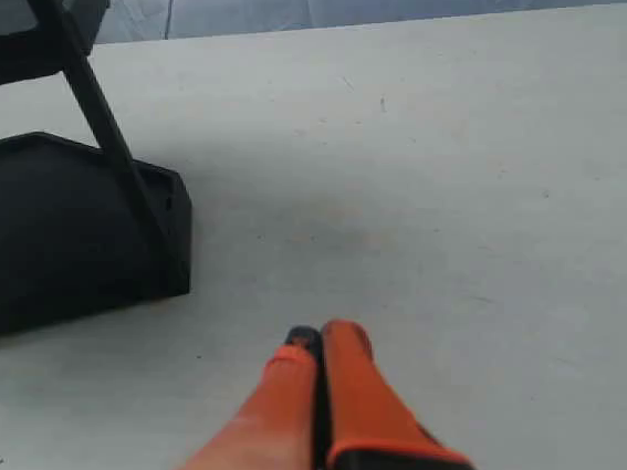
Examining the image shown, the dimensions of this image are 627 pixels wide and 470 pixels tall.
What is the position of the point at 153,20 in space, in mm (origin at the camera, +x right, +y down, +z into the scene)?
(-242, -325, 828)

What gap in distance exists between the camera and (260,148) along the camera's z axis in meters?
0.482

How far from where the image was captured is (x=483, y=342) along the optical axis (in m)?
0.298

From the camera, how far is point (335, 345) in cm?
10.3

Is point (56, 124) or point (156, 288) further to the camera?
point (56, 124)

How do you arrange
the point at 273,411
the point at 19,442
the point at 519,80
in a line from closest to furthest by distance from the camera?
the point at 273,411
the point at 19,442
the point at 519,80

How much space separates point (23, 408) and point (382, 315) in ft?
0.675

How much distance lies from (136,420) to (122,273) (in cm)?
10.0

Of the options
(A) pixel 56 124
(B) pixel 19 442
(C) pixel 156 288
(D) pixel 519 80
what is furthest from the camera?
(A) pixel 56 124

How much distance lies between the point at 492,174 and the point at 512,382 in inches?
6.96

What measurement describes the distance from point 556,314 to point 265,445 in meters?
0.272

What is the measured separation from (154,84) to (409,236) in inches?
15.31

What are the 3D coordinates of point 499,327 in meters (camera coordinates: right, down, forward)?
(0.103, 0.052, 0.303)

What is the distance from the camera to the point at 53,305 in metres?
0.344

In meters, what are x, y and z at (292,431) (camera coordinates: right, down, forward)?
(-0.003, 0.027, 0.076)

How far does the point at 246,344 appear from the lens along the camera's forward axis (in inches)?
12.75

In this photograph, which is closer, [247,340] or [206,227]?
[247,340]

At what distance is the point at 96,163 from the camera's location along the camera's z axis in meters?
0.459

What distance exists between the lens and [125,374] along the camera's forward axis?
12.66 inches

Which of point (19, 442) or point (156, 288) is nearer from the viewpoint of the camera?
point (19, 442)

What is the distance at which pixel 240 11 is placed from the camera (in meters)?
0.778

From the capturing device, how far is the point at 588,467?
9.57 inches

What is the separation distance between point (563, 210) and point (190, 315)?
25.4 cm
